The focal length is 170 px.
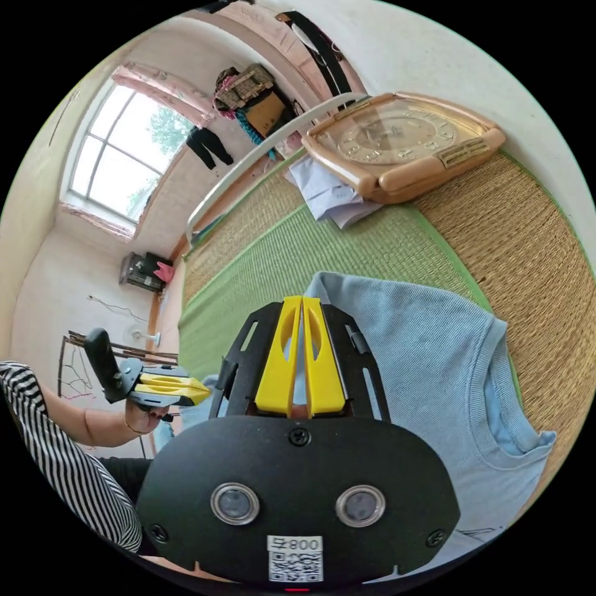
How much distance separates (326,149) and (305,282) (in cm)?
32.2

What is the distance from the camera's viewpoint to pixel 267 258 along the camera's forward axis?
0.409m

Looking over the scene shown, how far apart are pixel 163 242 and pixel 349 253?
4.104m

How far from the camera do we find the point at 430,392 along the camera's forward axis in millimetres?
165

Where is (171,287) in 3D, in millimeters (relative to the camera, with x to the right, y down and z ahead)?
(-2625, -335, 2981)

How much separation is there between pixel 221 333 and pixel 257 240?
0.887 ft

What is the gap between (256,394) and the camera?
62mm

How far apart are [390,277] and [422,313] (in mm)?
72

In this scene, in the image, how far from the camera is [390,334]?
214 millimetres

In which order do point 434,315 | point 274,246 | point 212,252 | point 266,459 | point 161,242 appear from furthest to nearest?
point 161,242, point 212,252, point 274,246, point 434,315, point 266,459

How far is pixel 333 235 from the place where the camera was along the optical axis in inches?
12.63

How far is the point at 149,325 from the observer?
2983 mm

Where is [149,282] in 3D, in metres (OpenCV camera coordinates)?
(-3.388, -0.481, 3.045)

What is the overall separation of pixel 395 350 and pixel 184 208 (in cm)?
365.2

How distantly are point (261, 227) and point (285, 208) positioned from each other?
0.302ft

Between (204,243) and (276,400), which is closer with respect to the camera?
(276,400)

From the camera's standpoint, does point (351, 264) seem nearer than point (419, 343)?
No

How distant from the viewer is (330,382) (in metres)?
0.067

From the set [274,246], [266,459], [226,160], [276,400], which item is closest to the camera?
[266,459]

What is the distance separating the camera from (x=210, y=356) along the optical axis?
1.434ft

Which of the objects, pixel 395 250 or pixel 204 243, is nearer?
pixel 395 250

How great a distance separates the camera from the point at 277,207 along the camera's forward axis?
456mm

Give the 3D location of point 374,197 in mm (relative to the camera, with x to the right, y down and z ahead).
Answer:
(122, -175, 241)
